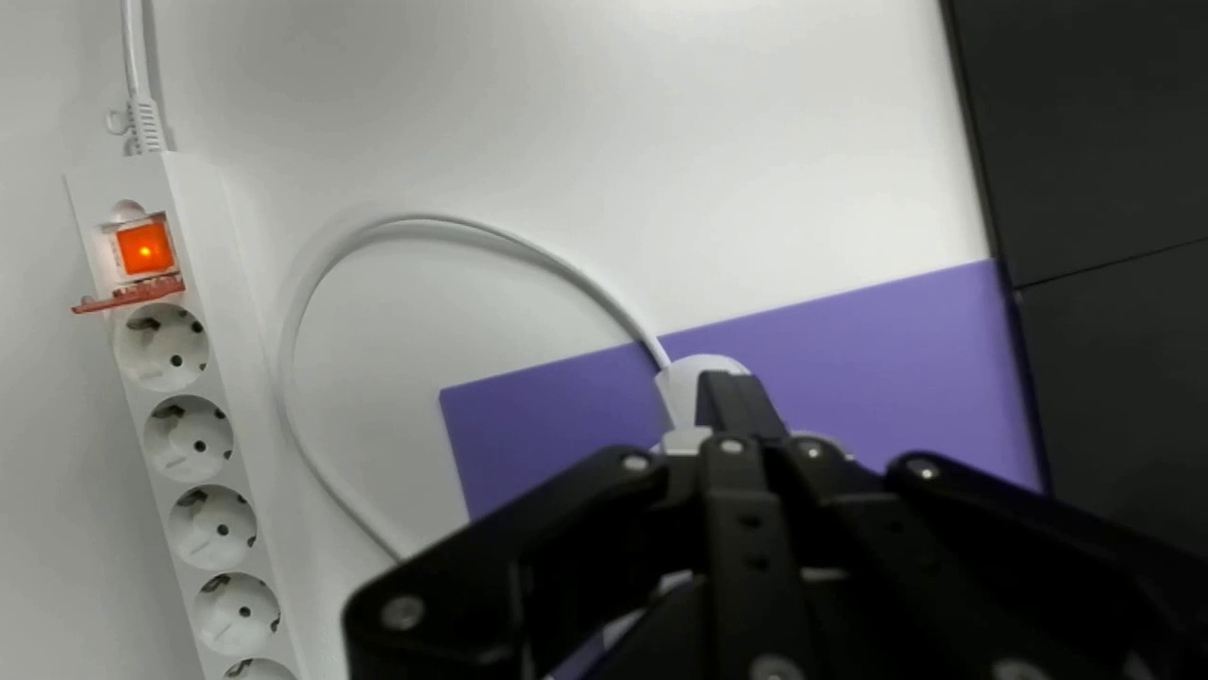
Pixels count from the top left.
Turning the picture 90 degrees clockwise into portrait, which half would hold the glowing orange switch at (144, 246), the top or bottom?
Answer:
top
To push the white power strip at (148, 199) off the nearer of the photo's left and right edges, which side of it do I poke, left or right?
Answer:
right
